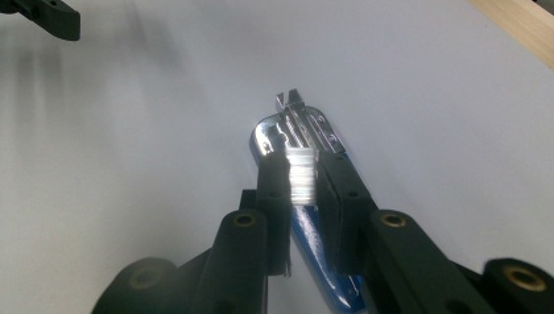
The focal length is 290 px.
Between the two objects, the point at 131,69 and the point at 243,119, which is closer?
the point at 243,119

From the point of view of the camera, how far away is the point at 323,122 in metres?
0.201

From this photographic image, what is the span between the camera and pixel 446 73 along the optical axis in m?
0.248

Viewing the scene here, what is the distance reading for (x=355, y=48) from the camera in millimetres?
265

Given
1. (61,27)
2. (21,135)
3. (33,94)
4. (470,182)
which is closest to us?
(61,27)

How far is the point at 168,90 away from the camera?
241mm

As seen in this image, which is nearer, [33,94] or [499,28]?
[33,94]

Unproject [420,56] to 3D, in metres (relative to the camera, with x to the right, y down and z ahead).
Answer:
(0.130, -0.091, 0.259)

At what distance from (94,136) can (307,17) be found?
0.224 metres

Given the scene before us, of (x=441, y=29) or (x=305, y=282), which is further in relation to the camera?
(x=441, y=29)

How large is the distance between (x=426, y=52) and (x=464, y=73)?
3.8cm

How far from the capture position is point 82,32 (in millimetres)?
279

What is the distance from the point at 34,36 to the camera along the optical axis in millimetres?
277

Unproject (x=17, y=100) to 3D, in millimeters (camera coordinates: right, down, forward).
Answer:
(-216, -47, 235)

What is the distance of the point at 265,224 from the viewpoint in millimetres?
66

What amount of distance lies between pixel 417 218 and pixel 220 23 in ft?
0.816

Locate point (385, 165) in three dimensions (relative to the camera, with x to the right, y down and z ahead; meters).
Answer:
(0.077, 0.006, 0.203)

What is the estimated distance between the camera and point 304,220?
0.168 m

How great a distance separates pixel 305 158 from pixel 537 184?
196 millimetres

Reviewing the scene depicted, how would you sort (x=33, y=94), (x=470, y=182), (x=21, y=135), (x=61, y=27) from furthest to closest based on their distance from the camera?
(x=33, y=94) > (x=21, y=135) > (x=470, y=182) > (x=61, y=27)

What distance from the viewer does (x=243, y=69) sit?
0.827ft

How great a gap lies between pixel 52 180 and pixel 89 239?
0.189 ft
